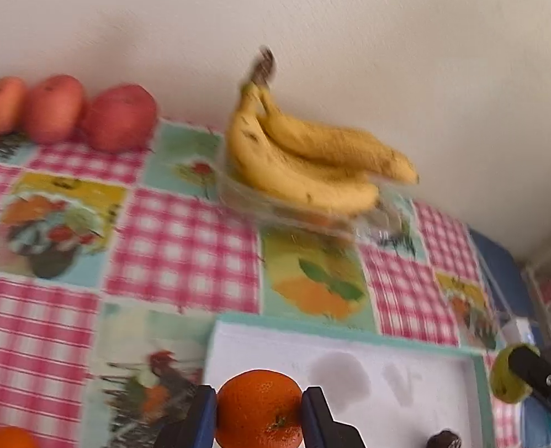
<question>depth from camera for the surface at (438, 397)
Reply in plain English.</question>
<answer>The camera is 11 inches from the surface at (438, 397).</answer>
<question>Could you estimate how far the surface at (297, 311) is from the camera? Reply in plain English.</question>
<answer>Roughly 11 inches.</answer>
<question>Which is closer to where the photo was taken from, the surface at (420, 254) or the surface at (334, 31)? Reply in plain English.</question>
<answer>It's the surface at (334, 31).</answer>
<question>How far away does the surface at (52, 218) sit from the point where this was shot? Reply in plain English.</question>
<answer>I'd say 10 inches.</answer>
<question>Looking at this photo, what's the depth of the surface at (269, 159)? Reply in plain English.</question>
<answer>Somewhere near 11 inches.</answer>
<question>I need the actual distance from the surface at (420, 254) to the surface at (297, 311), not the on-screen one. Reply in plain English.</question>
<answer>Looks like 9 inches.</answer>
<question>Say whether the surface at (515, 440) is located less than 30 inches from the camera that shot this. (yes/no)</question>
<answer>Yes</answer>
